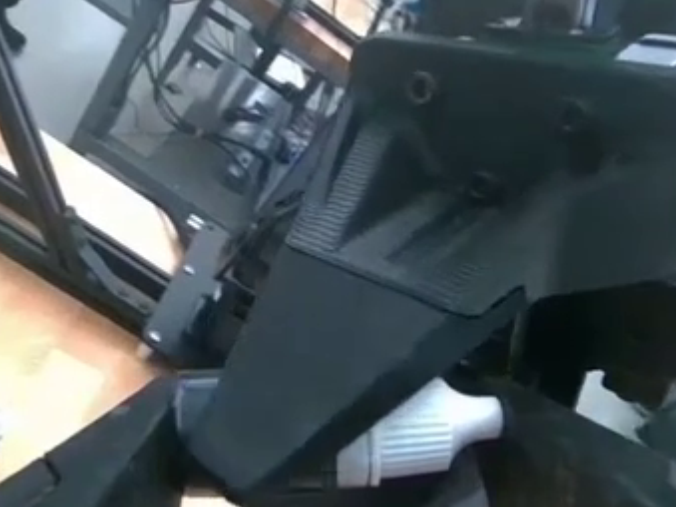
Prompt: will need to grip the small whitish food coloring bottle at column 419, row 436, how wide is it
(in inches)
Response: 0.4 inches

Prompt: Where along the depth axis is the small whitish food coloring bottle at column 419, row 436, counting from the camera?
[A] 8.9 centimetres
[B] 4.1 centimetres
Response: [A]

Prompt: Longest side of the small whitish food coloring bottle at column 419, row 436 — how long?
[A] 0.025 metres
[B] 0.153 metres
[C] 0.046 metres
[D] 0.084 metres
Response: [A]

